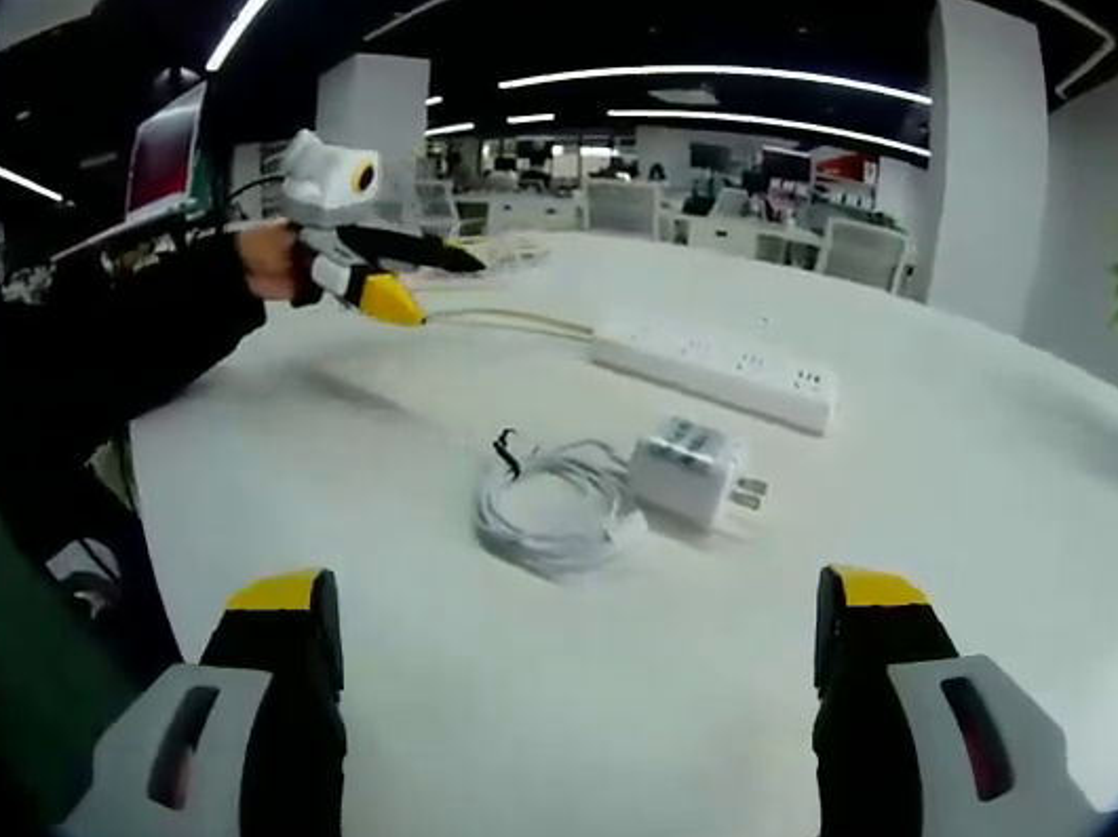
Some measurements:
(1) open gripper how much for the white cube charger? Use centimetres. Return JSON.
Solution: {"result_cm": 4.6}
(2) Estimate how far from the lens the white cube charger is. Use centimetres. Return JSON.
Solution: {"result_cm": 19.6}
